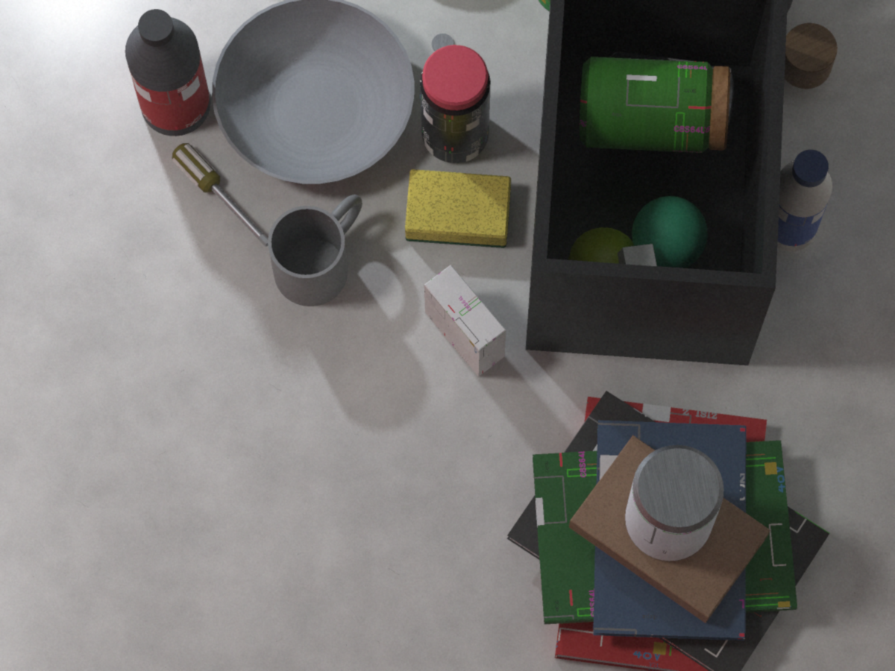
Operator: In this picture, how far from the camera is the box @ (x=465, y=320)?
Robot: 2.38 m.
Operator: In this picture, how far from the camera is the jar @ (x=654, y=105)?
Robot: 2.32 m.
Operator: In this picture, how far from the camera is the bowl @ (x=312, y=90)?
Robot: 2.53 m.
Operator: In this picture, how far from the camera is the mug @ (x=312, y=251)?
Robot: 2.48 m.
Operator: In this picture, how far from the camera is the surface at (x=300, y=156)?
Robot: 2.51 m.
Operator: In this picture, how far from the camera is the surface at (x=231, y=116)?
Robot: 2.49 m.
